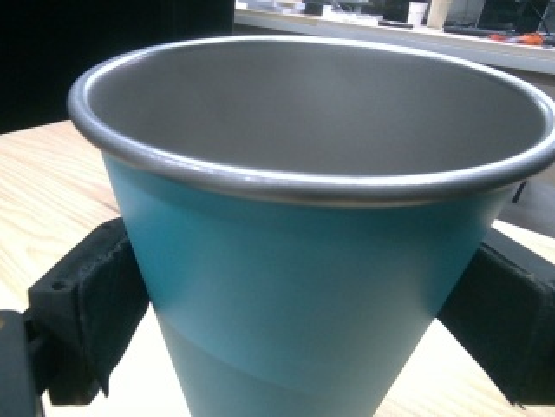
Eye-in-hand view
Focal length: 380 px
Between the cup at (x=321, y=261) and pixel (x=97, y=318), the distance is 5 centimeters.
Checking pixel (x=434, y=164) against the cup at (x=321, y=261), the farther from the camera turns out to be pixel (x=434, y=164).
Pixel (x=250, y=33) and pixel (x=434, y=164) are 181 centimeters apart.
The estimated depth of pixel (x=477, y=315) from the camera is 8 centimeters.
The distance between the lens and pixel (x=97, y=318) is 7 centimeters.
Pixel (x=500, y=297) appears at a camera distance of 8 centimeters.
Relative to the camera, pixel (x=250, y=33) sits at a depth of 171 centimeters.
